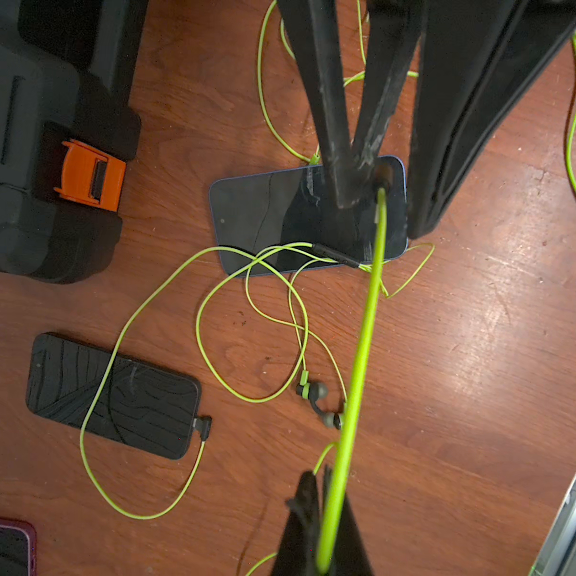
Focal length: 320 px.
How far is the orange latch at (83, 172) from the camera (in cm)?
20.6
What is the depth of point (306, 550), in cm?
6.5
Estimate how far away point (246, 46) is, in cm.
25.3
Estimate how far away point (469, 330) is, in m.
0.256
